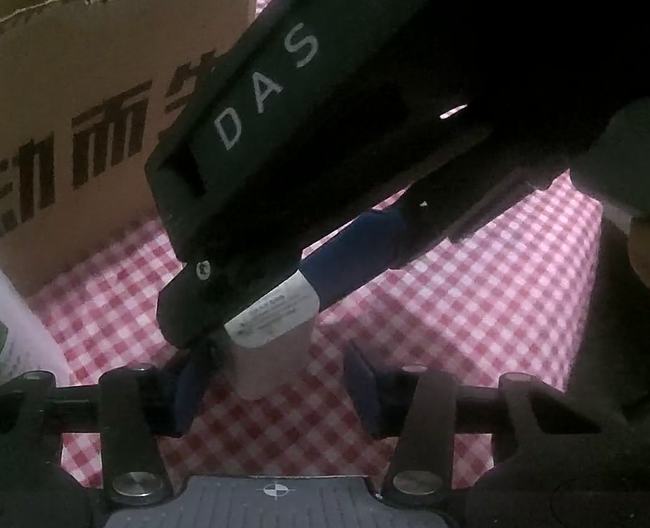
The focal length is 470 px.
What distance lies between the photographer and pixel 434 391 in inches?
3.85

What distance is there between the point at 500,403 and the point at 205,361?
88mm

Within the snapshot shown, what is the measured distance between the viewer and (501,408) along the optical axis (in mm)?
91

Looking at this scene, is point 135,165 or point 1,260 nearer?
point 1,260

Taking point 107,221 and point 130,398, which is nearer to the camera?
point 130,398

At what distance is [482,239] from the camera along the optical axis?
0.22 metres

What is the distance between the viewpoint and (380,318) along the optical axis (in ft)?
0.63

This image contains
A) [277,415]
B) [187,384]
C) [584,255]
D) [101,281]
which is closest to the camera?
[187,384]

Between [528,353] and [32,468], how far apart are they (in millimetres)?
187

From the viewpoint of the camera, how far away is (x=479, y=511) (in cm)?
5.8

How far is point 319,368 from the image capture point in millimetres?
178

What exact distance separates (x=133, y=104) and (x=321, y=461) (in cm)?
14.3

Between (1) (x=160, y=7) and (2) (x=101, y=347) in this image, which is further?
(2) (x=101, y=347)

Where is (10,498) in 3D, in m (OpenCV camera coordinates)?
(-0.043, 0.034, 0.050)

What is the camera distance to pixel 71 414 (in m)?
0.09

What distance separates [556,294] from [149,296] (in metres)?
0.18

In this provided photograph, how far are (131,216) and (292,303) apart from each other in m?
0.10

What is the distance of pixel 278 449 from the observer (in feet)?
0.52

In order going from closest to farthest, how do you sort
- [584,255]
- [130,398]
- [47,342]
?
[130,398], [47,342], [584,255]

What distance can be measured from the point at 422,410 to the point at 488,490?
0.03m

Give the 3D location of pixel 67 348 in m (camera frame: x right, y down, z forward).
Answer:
(-0.101, 0.035, 0.166)

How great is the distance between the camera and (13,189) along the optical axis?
0.436ft

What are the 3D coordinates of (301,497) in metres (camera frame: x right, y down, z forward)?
(-0.003, 0.035, 0.064)
